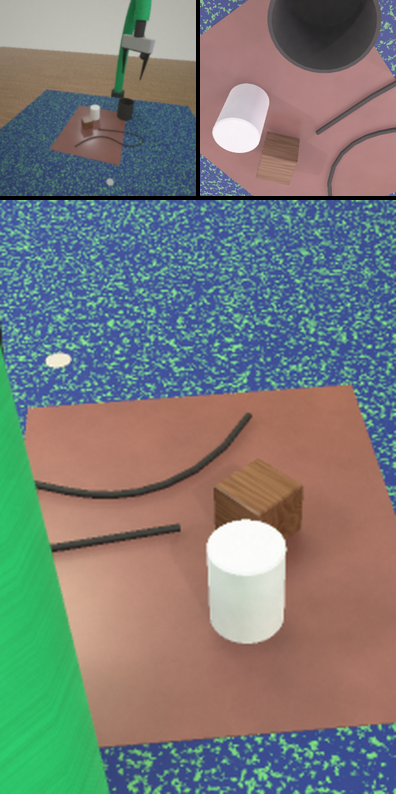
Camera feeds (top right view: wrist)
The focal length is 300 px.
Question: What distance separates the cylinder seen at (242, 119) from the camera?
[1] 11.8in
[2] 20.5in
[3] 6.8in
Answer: [1] 11.8in

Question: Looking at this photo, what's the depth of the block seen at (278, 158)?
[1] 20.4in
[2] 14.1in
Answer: [2] 14.1in

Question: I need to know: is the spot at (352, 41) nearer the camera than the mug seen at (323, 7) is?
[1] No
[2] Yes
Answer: [2] Yes

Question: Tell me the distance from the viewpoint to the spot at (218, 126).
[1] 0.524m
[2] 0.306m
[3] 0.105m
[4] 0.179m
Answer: [2] 0.306m

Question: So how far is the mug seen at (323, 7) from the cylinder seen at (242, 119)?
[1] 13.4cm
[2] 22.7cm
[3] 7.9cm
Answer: [1] 13.4cm

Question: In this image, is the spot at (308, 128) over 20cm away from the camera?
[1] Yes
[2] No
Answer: [1] Yes

